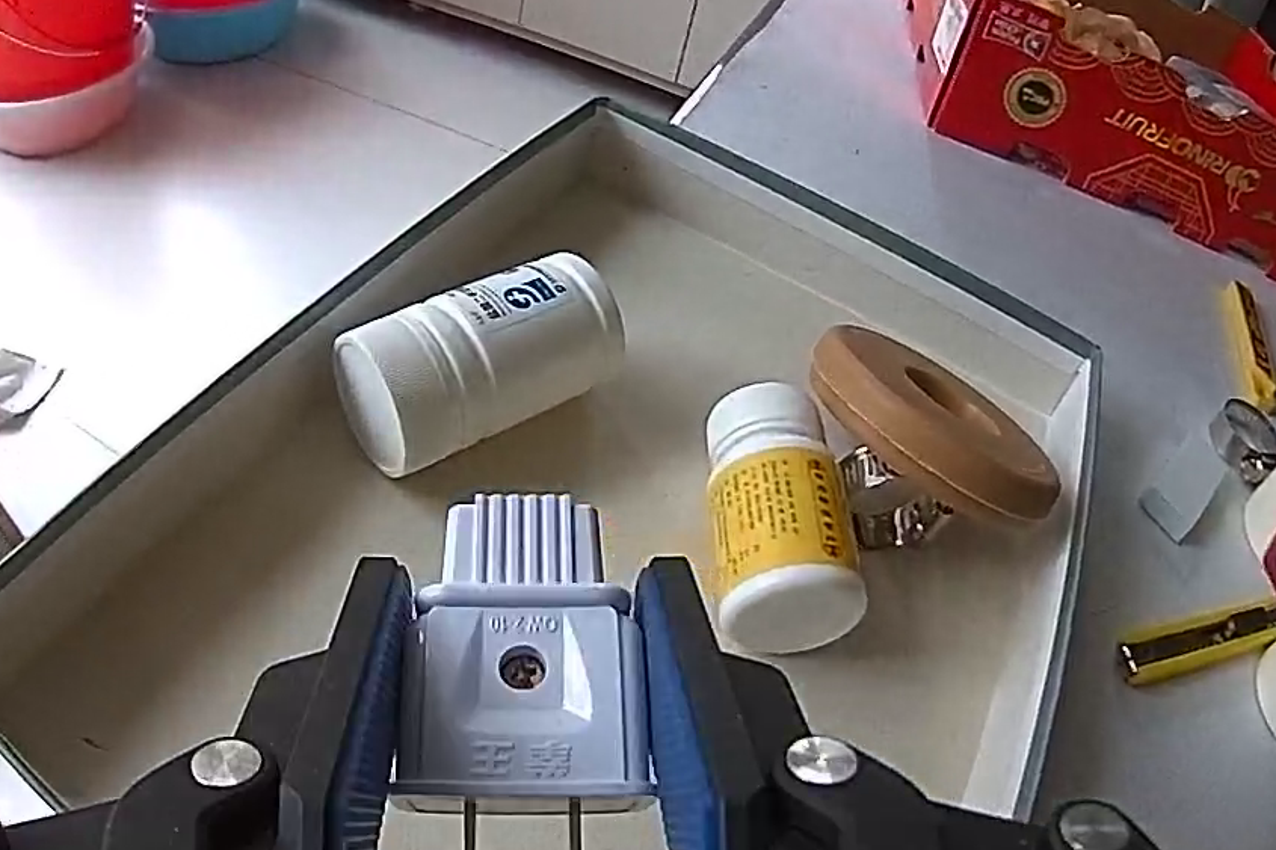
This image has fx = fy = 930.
Query: Is the white bottle near 474,360 under 0.8 inches wide? Format: JSON
Result: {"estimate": false}
Query: Horizontally in the photo, is the path from the grey plug adapter to the yellow-labelled bottle near 776,518 to the right or to the left? Format: JSON
Result: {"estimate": "right"}
Query: In the photo, is the metal clip right or left of the grey plug adapter? Format: JSON
Result: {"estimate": "right"}
Query: Which way along the image's horizontal axis does the white bottle near 474,360 need to go to meet the open tray near 1071,533? Reply with left or right. Format: JSON
Result: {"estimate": "right"}
Query: For the grey plug adapter to reach the open tray near 1071,533, which depth direction relative to the camera is needed: farther or closer? Format: JSON
Result: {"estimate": "farther"}
Query: To get the white bottle near 474,360 to the grey plug adapter, which way does it have to go in the frame: down or up? Format: JSON
Result: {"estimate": "down"}
